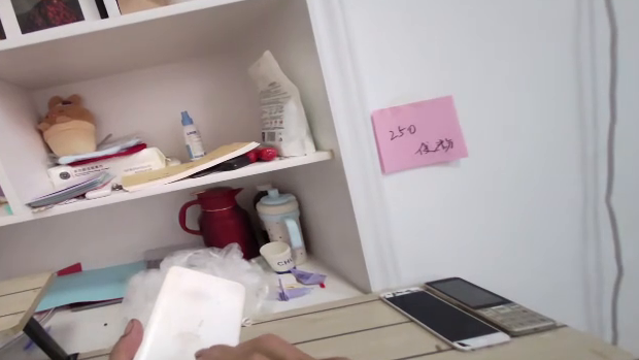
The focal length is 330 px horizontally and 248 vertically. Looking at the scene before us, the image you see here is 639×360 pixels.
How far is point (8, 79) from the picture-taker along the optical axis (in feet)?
1.738

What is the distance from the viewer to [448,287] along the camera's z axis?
0.718m

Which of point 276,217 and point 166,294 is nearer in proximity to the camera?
point 166,294

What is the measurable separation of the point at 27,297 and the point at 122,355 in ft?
0.883

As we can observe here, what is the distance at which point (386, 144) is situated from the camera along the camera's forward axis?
25.39 inches

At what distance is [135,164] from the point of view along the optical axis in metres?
0.649

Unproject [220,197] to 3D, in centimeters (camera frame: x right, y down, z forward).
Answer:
(-22.6, 6.1, 81.4)

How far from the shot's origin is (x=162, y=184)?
51.3cm

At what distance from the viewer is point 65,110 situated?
0.608m

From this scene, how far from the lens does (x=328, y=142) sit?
63.2cm

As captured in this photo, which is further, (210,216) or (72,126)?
(210,216)

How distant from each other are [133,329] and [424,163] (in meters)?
0.584

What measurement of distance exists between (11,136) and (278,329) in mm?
652

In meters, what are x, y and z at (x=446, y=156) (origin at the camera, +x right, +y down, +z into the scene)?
(0.193, -0.054, 0.709)

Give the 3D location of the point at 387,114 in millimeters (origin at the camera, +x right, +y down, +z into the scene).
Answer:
(98, -139, 629)

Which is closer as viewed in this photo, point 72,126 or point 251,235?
point 72,126

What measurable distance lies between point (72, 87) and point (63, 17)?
0.885 feet

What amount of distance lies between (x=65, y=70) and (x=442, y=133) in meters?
0.778

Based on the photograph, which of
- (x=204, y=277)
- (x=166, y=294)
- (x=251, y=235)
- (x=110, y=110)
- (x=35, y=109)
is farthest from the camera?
(x=251, y=235)

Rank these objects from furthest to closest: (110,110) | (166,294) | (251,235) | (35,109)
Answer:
1. (251,235)
2. (110,110)
3. (35,109)
4. (166,294)

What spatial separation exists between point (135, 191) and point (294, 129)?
0.309 metres

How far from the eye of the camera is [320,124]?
63.2cm

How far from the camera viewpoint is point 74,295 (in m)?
0.662
